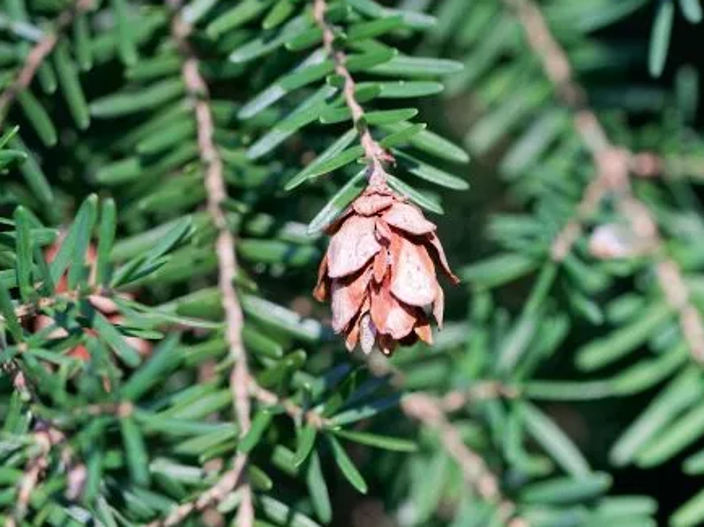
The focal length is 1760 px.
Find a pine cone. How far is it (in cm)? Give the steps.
Pixel: (383, 273)
Edge pixels: (380, 184), (386, 355)
Size in pixels = √((386 − 380)² + (355 − 184)²) = 171 px
Physical size ≈ 1.8 cm
Depth = focal length × physical size ÷ size in pixels = 1760 × 1.8 ÷ 171 = 18.5 cm
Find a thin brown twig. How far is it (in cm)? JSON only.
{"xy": [626, 206], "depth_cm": 23.3}
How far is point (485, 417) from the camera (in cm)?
22.0
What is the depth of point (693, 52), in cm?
29.0
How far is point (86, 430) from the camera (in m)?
0.17
